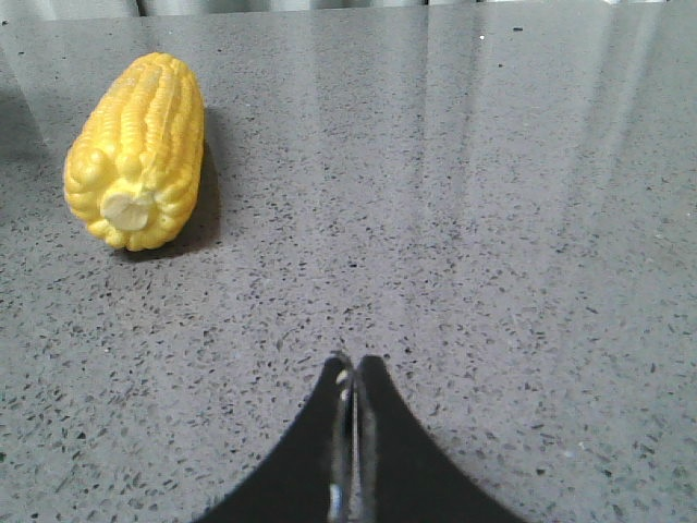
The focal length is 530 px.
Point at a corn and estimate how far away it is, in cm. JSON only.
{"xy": [137, 148], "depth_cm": 20.1}
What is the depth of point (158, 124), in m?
0.22
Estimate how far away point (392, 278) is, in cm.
21.0
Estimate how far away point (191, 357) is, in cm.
17.8
